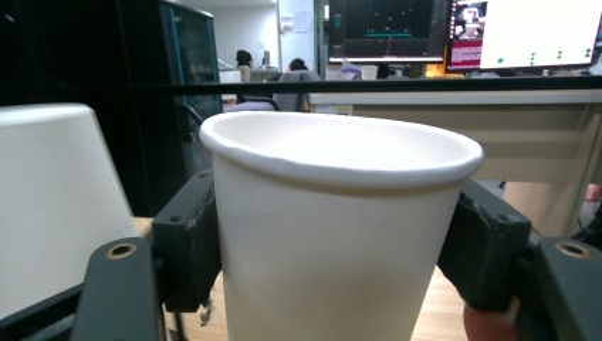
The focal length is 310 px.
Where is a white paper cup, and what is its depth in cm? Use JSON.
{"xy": [337, 185], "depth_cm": 5.3}
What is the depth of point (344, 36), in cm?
160.3
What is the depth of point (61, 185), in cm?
13.6
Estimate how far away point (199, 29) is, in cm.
163.0
